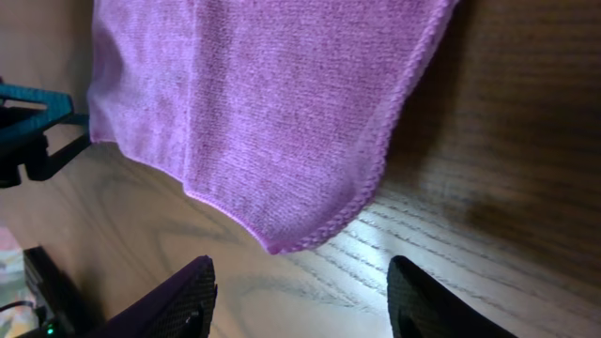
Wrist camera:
From the surface at 481,60, how far is the surface at 160,309, in meters?
Answer: 0.117
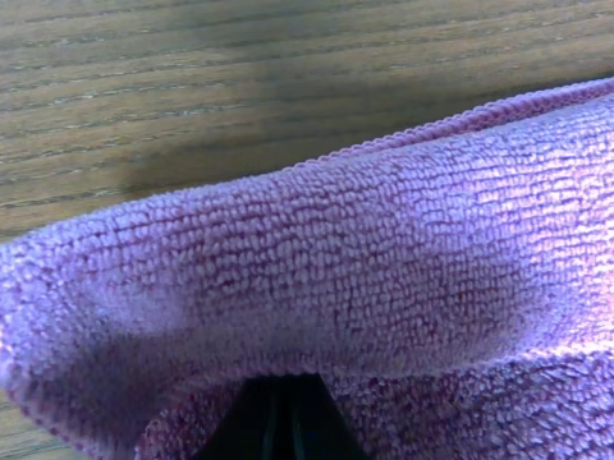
From the surface at 183,120, how far is the surface at 301,313, in meters?
Answer: 0.063
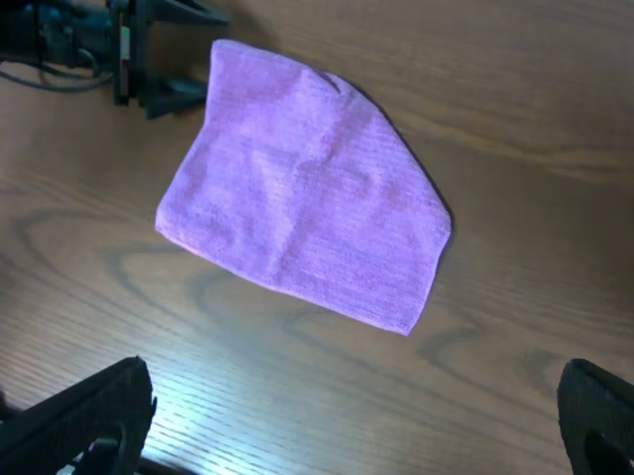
From the surface at 287,257, how far is the surface at 345,139, in meters?
Answer: 0.136
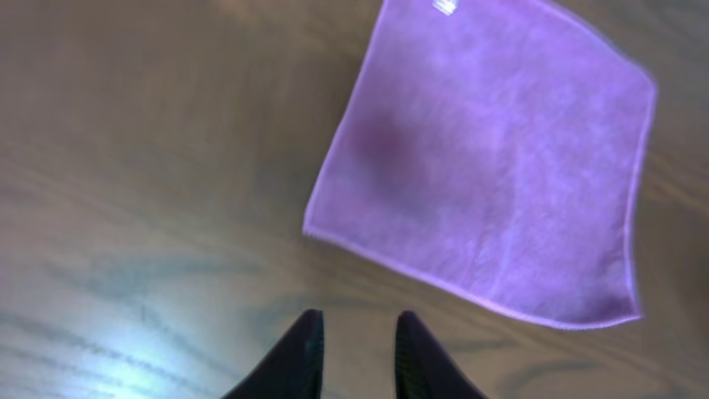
From the surface at 654,267, how far is the surface at 154,192, in meters?
Answer: 0.444
